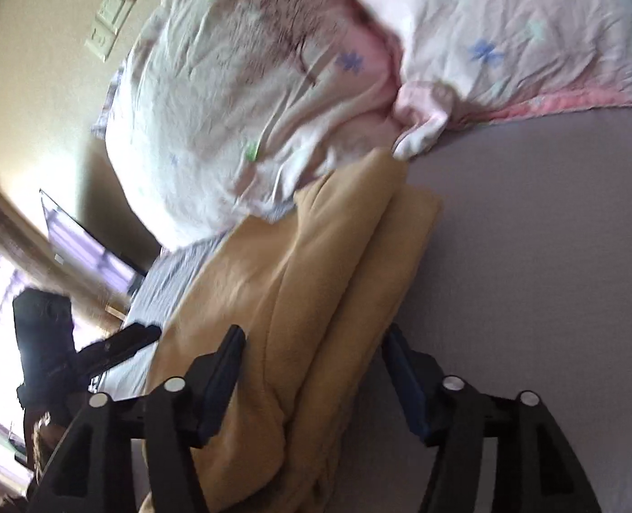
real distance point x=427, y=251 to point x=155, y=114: 12.7 inches.
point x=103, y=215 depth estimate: 30.4 inches.
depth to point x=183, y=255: 18.1 inches.
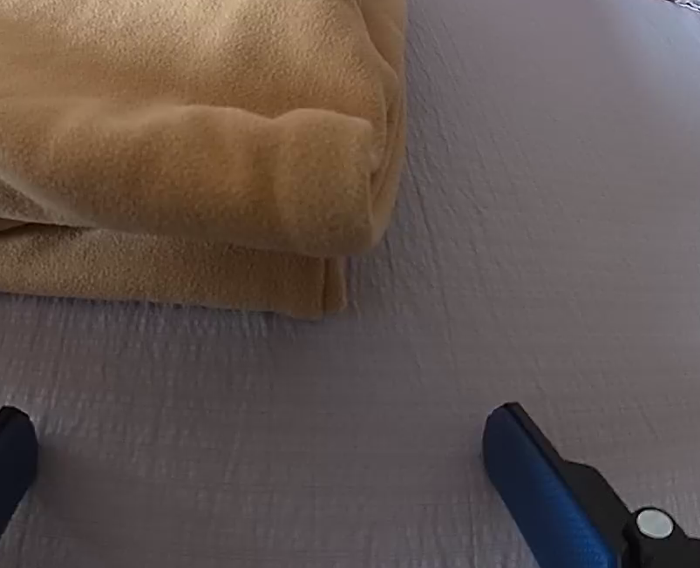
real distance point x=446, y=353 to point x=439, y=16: 7.2 inches.
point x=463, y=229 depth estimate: 6.1 inches.
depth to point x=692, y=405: 5.1 inches.
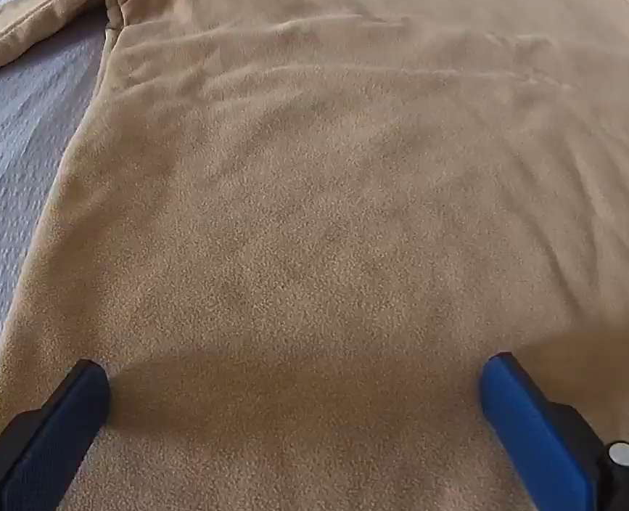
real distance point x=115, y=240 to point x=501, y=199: 5.1 inches.
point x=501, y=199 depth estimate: 5.8 inches.
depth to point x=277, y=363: 4.5 inches.
